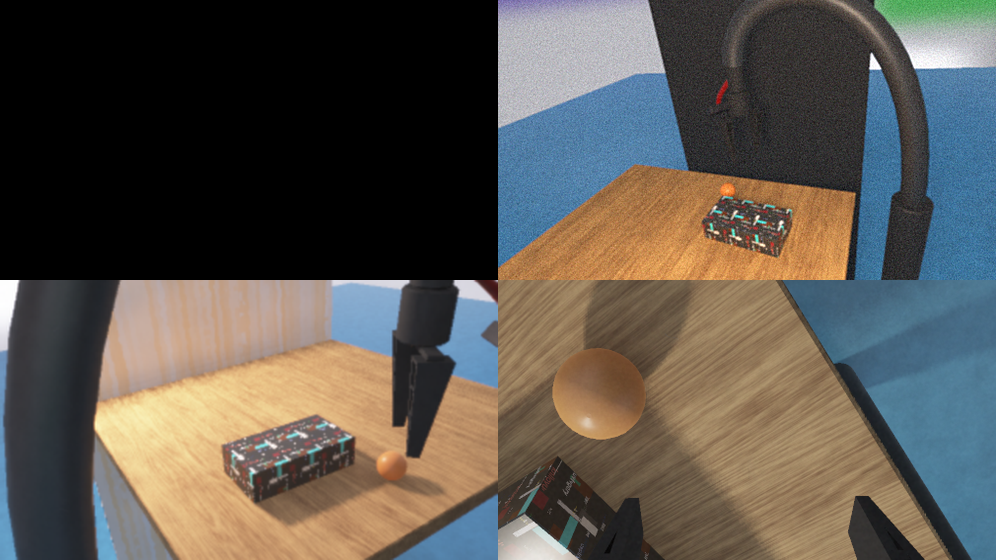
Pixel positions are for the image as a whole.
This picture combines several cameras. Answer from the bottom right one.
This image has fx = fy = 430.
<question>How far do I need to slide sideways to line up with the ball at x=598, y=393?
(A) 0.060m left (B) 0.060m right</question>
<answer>A</answer>
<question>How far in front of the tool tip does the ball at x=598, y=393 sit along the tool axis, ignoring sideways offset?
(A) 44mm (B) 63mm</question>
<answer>B</answer>
